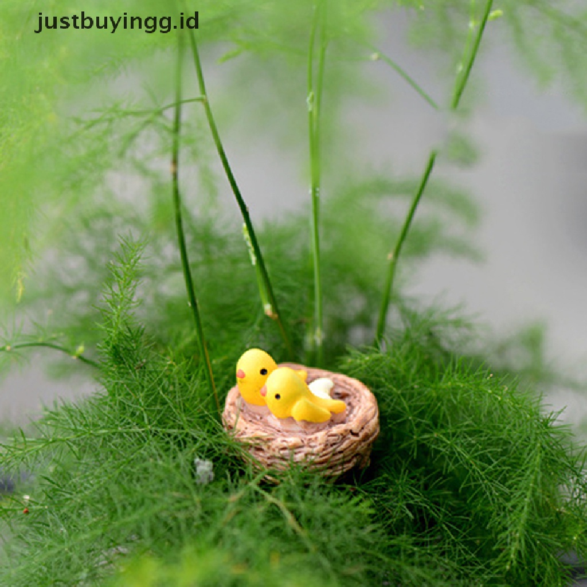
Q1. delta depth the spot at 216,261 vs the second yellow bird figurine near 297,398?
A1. About 57 millimeters

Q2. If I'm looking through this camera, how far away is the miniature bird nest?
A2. About 180 millimeters

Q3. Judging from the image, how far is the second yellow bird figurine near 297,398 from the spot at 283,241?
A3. About 69 millimeters

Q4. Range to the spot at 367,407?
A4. About 190 millimeters

